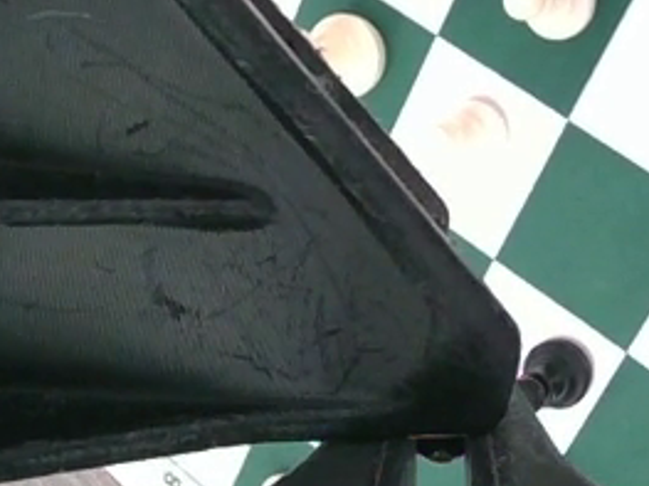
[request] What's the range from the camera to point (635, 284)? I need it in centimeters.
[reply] 22.4 cm
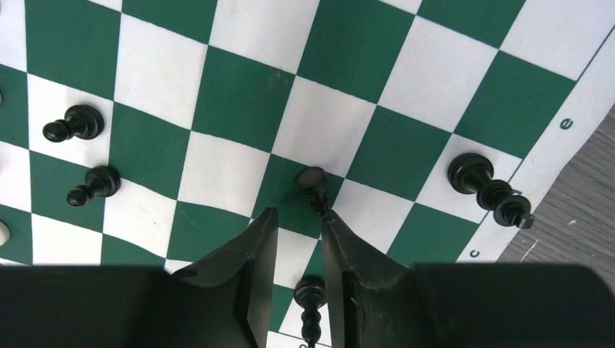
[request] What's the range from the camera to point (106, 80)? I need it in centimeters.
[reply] 13.5 cm
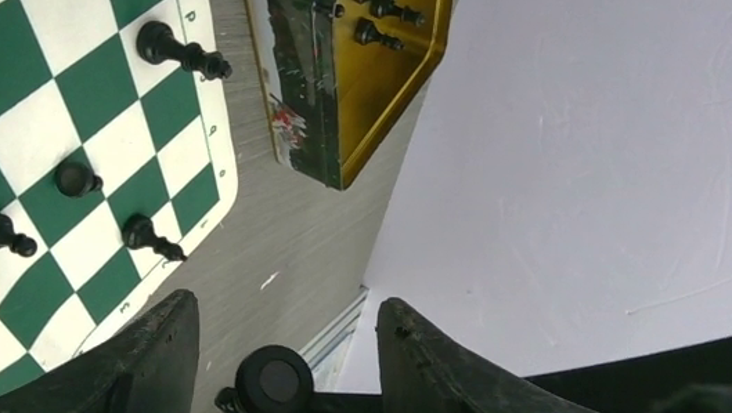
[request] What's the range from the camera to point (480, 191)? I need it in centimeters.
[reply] 73.5 cm
